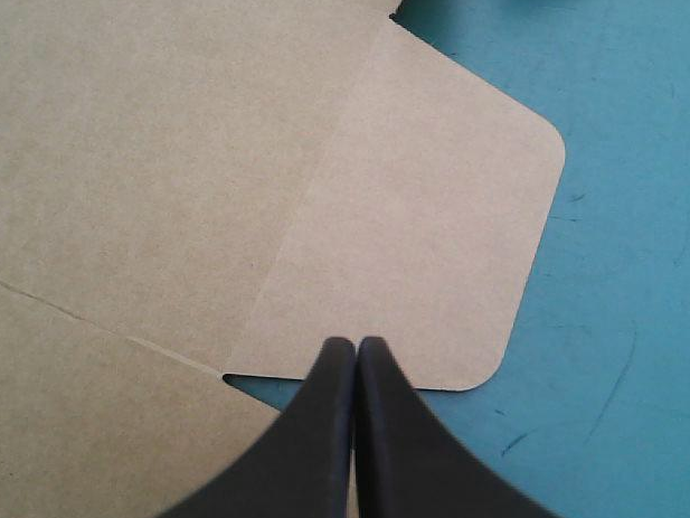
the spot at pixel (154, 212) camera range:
24.4 centimetres.
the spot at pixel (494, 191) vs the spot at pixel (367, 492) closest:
The spot at pixel (367, 492).
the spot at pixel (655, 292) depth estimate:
22.3 centimetres.
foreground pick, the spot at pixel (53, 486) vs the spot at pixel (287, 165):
The spot at pixel (53, 486).
